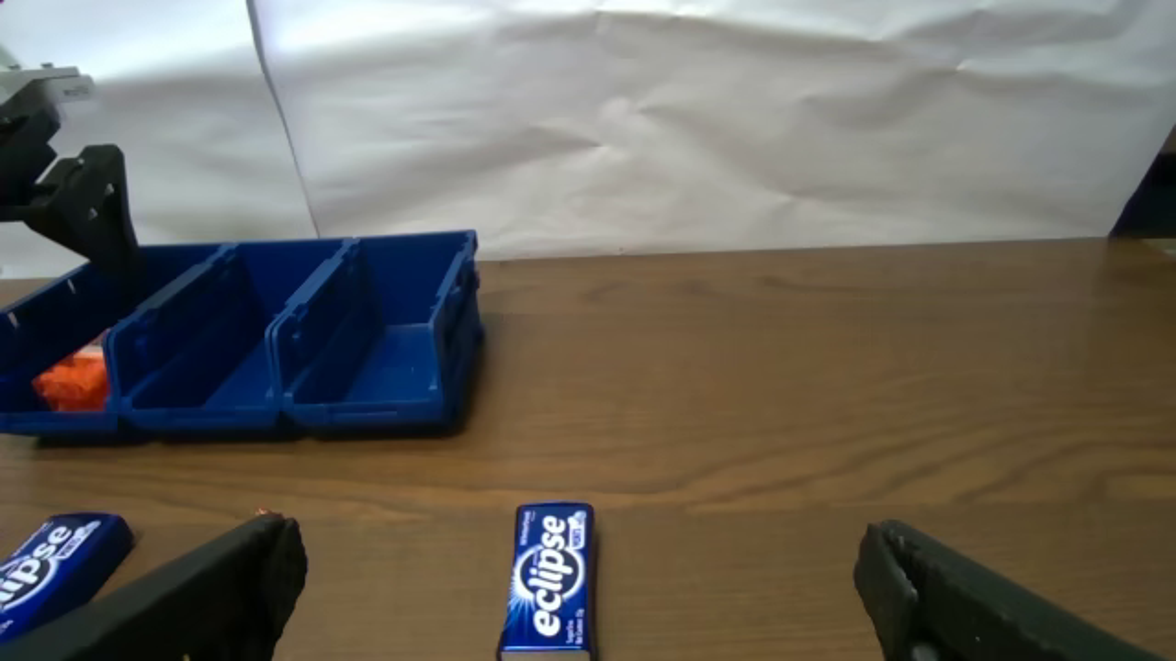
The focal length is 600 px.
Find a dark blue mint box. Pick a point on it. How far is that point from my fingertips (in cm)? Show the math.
Where the fingertips would meet: at (586, 521), depth ≈ 9.9 cm
Dark blue mint box: at (548, 630), depth ≈ 24.2 cm
Forward = object depth - fingertip depth = 24.2 - 9.9 = 14.3 cm
Right of the fingertips ≈ -1.5 cm
Down from the fingertips ≈ 8.9 cm
Straight-line distance = sqrt(forward^2 + right^2 + down^2) = sqrt(14.3^2 + (-1.5)^2 + 8.9^2) = 16.9 cm
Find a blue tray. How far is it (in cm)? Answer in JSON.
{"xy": [316, 333], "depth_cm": 39.3}
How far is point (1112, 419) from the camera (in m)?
0.368
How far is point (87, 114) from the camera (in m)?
0.548
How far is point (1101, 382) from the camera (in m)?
0.398
